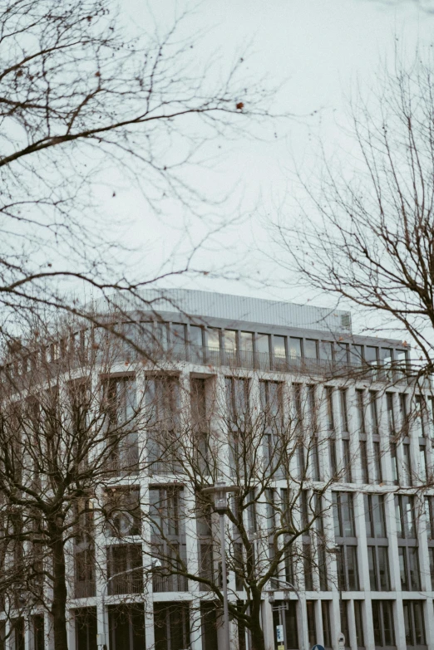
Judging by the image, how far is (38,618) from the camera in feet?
110

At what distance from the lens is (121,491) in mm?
27891

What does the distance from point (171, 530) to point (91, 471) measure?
1287 inches

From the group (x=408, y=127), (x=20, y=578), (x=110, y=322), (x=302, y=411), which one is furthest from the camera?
(x=302, y=411)

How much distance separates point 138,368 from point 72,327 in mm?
4539

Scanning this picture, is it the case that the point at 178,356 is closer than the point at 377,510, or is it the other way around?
the point at 178,356

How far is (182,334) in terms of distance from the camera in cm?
663

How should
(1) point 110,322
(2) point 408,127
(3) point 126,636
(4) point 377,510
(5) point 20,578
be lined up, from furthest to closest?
(4) point 377,510
(3) point 126,636
(5) point 20,578
(2) point 408,127
(1) point 110,322

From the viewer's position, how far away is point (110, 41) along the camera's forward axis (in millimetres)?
8609

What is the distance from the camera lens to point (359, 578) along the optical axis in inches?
2277

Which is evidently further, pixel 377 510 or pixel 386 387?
pixel 377 510

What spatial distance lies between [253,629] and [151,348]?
1851 centimetres

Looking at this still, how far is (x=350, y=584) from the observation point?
57.4m

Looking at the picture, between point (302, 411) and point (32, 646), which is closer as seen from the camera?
point (302, 411)

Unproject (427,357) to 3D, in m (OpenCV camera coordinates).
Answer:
(3.27, 0.50, 14.55)

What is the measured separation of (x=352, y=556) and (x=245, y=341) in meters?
14.9

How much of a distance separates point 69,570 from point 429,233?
20204 millimetres

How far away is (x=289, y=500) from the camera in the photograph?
2803 cm

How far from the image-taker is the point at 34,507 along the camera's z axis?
66.0 ft

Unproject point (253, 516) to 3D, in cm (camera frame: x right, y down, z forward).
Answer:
(192, 1020, 4981)

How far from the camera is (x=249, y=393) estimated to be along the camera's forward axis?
31484mm

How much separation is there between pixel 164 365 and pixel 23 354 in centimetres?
284

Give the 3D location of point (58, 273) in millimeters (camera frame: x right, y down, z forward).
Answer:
(-1374, -447, 8141)
